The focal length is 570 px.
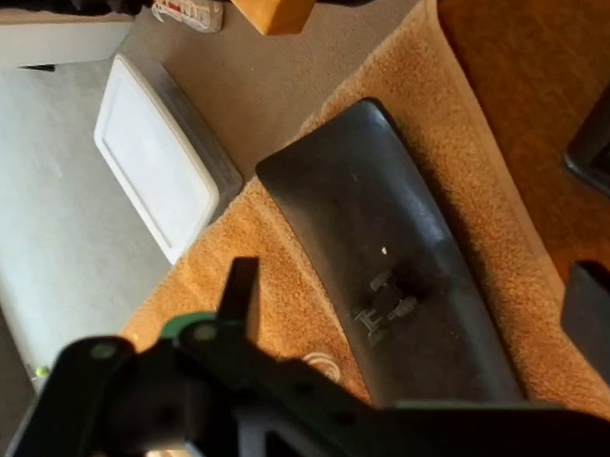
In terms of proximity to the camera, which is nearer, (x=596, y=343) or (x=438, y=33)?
(x=596, y=343)

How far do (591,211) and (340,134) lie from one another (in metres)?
0.125

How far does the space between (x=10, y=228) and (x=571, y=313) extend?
163.57 inches

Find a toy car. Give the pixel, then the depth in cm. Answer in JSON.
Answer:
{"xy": [387, 304], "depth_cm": 31.0}

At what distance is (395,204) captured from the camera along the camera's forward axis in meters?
0.297

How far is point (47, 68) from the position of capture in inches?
106.30

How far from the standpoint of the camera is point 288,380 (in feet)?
0.305

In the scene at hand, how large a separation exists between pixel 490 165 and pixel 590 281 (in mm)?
129

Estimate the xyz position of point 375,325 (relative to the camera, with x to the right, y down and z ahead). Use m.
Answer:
(0.040, 0.054, 0.320)

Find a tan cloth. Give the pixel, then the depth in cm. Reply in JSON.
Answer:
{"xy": [493, 191], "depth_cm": 26.8}

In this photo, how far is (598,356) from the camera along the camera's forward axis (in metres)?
0.143

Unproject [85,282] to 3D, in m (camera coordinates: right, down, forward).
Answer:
(-1.209, 0.298, 3.134)

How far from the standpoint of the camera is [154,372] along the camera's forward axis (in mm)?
111

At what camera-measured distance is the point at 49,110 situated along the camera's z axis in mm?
2845

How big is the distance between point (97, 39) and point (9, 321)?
311.3cm

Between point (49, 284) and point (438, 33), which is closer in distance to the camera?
point (438, 33)

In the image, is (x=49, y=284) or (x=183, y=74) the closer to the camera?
(x=183, y=74)

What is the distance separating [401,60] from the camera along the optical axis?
287 millimetres

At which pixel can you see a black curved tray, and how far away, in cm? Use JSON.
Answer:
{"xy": [346, 191], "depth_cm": 31.5}

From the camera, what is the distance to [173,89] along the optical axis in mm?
1944
